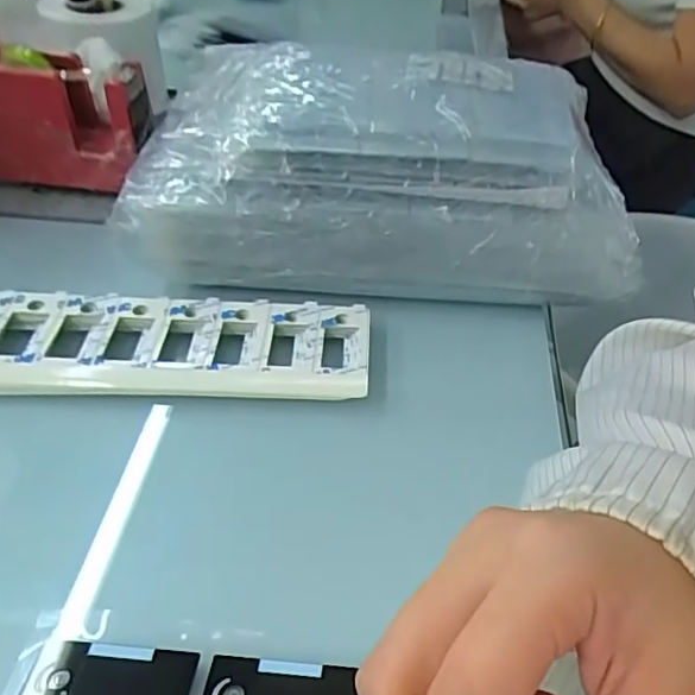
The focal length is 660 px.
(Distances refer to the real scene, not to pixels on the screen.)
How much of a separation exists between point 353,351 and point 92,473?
77.7 centimetres

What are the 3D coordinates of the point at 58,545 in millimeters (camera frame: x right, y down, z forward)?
(-447, 313, 1063)

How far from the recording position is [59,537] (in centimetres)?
105.6

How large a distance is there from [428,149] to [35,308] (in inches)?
9.46

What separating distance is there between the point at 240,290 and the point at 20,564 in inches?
32.96

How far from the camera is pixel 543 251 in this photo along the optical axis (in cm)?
39.1

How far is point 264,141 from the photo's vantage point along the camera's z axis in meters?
0.382

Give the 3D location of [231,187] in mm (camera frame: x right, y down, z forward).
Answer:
(-63, -87, 389)

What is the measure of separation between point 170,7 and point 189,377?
662mm

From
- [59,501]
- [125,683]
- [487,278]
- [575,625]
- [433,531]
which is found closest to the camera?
[575,625]

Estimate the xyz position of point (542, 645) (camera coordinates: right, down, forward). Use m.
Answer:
(0.044, 0.067, 0.141)

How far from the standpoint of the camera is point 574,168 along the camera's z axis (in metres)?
0.386

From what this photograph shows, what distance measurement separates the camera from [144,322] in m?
0.396

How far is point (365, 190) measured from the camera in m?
0.387

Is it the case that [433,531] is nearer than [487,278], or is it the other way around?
[487,278]

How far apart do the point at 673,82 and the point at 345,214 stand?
2.332ft

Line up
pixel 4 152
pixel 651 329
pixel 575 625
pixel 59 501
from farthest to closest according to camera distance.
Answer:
pixel 59 501, pixel 4 152, pixel 651 329, pixel 575 625

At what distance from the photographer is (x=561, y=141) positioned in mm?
392

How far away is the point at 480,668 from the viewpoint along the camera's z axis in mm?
140

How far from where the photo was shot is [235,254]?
410mm

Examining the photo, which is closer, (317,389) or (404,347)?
(317,389)

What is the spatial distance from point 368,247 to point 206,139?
10.6cm

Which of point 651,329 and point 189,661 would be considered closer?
point 189,661
